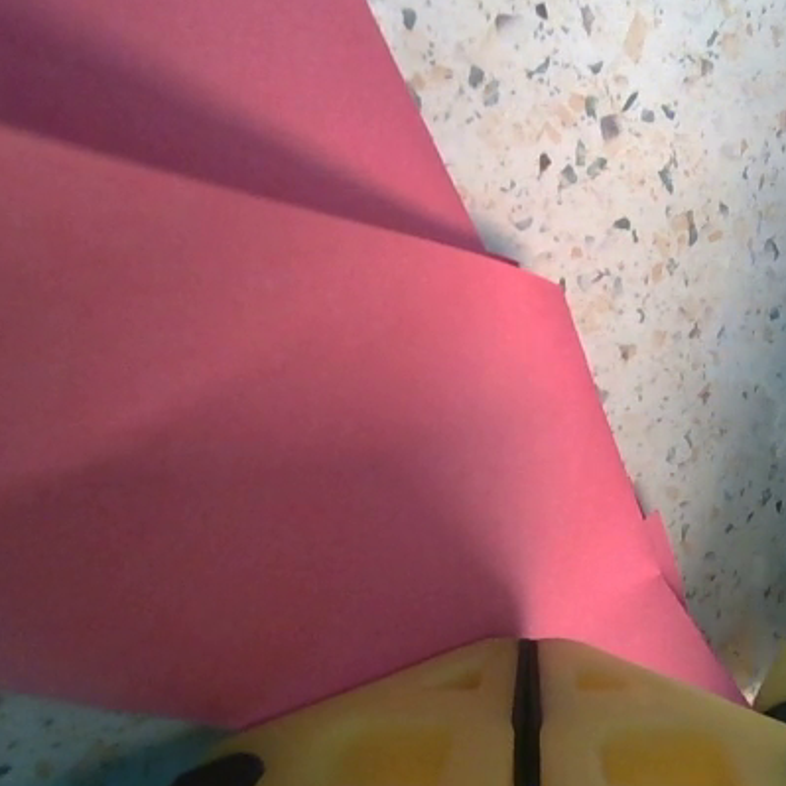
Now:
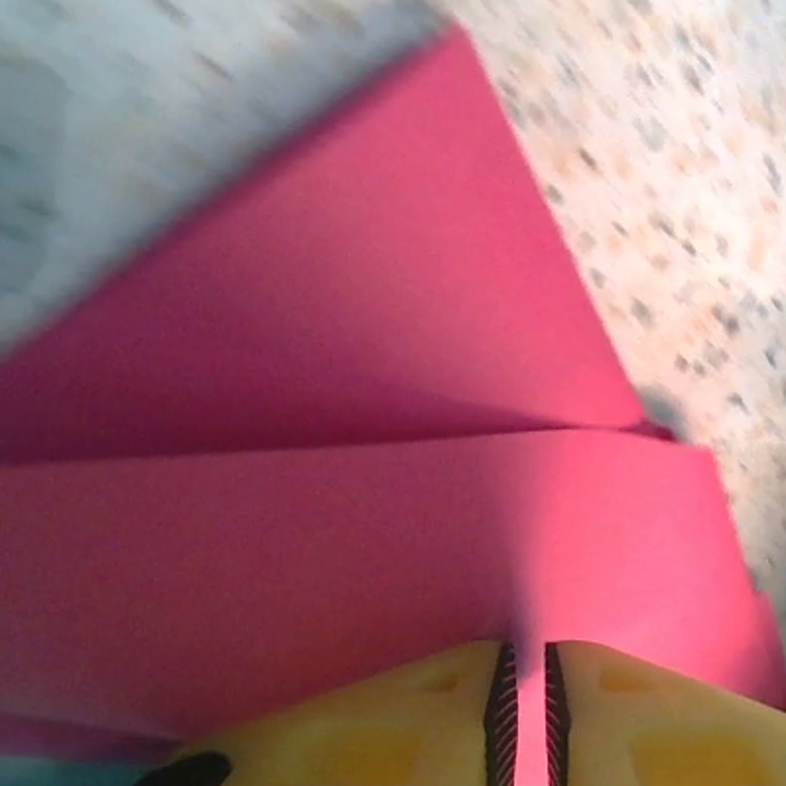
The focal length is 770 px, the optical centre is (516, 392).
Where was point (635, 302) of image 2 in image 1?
[470, 66]
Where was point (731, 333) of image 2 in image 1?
[608, 135]
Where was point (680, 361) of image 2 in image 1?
[541, 159]
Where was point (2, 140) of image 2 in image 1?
out of view
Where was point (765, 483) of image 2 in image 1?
[673, 341]
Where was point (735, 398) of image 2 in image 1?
[622, 222]
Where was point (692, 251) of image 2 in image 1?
[545, 15]
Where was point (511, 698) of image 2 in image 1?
moved
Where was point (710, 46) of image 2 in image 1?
out of view
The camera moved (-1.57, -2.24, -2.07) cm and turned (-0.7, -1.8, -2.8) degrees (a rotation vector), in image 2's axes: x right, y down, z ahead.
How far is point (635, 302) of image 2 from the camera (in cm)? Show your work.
In image 1: (470, 66)
Lens distortion: small
With the camera's turn undone = (470, 66) rotated by (0.7, 1.8, 2.8) degrees = (510, 54)
Parallax in y = 54 - 302 = -248 px
Pixels from centre = 54 - 392 = -338 px
Depth = (focal length × move down - pixels from centre × move ahead) / parallax = (770 × (-2.24) - (-338) × (-2.07)) / (-248) = (-1724.8 - 699.66) / (-248) = -2424.46 / (-248) = 9.8 cm
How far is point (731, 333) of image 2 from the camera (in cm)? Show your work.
In image 1: (608, 135)
Lens distortion: small
With the camera's turn undone = (608, 135) rotated by (0.7, 1.8, 2.8) degrees = (646, 129)
Parallax in y = 129 - 333 = -204 px
Pixels from centre = 129 - 392 = -263 px
Depth = (focal length × move down - pixels from centre × move ahead) / parallax = (770 × (-2.24) - (-263) × (-2.07)) / (-204) = (-1724.8 - 544.41) / (-204) = -2269.21 / (-204) = 11.1 cm
